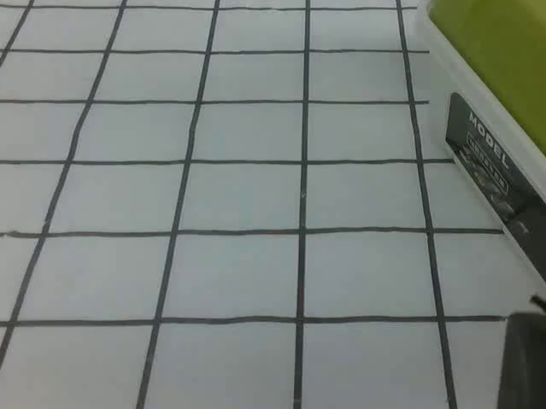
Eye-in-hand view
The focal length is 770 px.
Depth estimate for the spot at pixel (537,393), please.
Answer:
roughly 0.091m
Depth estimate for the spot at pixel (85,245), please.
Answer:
roughly 0.316m
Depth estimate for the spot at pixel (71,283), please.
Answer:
roughly 0.303m
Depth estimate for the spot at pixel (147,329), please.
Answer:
roughly 0.285m
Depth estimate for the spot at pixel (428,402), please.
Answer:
roughly 0.257m
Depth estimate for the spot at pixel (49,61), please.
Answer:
roughly 0.409m
